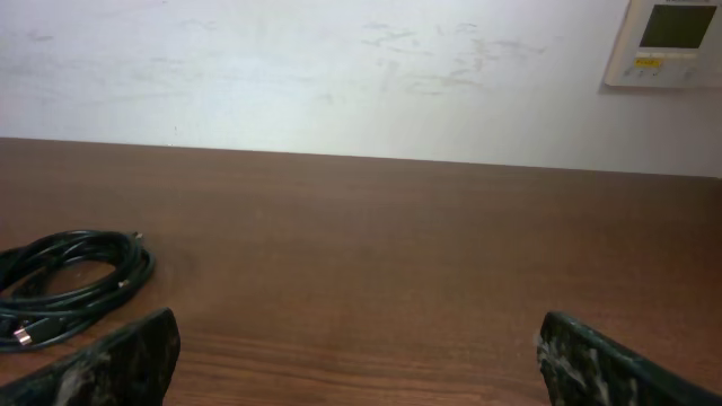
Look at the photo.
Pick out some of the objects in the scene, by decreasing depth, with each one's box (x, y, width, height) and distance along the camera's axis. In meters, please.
- white wall thermostat: [605, 0, 117, 88]; 0.517 m
- coiled black cable: [0, 230, 155, 123]; 0.284 m

